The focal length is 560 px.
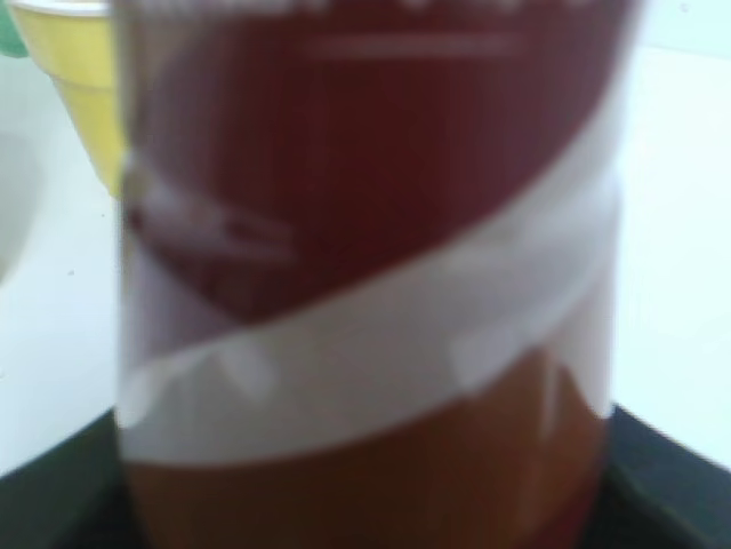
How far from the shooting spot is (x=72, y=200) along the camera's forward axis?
0.656 feet

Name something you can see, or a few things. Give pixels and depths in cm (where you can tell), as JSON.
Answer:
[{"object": "yellow cup", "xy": [74, 92], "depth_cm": 16.5}, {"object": "coffee bottle", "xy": [366, 286]}]

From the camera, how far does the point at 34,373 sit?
0.154 metres

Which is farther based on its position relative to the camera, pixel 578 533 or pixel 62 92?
pixel 62 92

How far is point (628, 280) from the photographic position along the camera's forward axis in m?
0.192

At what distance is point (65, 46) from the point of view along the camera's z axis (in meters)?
0.151

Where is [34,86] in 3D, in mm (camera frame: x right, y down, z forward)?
(-146, -73, 248)

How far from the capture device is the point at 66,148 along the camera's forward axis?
220 mm

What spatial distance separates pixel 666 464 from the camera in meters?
0.071

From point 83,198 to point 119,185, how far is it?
18 mm

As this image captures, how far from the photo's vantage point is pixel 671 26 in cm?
30.4

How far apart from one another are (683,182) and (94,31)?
21.8cm

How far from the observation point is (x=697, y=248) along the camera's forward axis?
20.5 cm

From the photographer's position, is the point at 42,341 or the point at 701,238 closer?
the point at 42,341

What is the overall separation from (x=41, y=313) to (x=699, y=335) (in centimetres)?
20.1

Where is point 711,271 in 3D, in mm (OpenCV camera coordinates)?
(120, 6, 197)

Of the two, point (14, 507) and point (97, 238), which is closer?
point (14, 507)

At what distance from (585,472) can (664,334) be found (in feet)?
0.409
